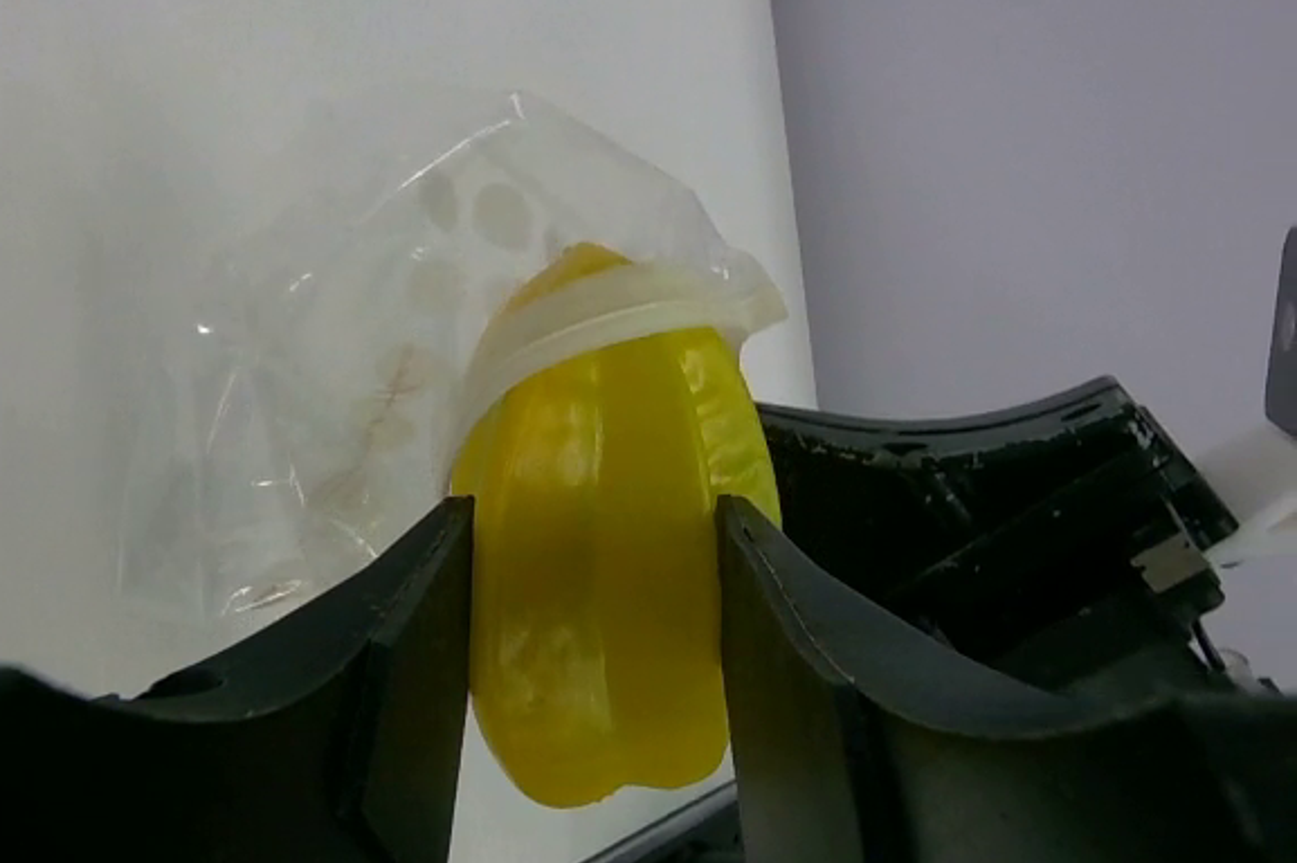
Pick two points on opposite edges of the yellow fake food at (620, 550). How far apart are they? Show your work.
Real size ≈ 6.7 cm
Opposite edges: (602, 348), (641, 785)
Apparent size = √((641 − 602)² + (785 − 348)²) = 439 px
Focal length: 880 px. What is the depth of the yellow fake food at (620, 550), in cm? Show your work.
Depth = focal length × real size / apparent size = 880 × 6.7 / 439 = 13.4 cm
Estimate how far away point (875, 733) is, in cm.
6.1
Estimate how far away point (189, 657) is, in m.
0.289
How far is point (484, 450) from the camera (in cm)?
13.7
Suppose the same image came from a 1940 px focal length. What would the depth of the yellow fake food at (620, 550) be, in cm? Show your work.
Depth = focal length × real size / apparent size = 1940 × 6.7 / 439 = 29.6 cm
